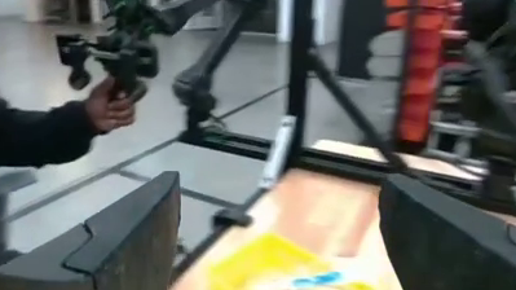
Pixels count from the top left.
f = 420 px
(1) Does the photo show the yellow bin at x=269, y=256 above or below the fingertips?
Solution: below
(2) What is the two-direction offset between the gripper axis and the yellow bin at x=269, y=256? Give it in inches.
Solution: 1.2 inches right, 11.4 inches down
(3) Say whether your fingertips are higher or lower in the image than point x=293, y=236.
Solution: higher
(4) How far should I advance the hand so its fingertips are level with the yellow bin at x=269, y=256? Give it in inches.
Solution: 12.8 inches
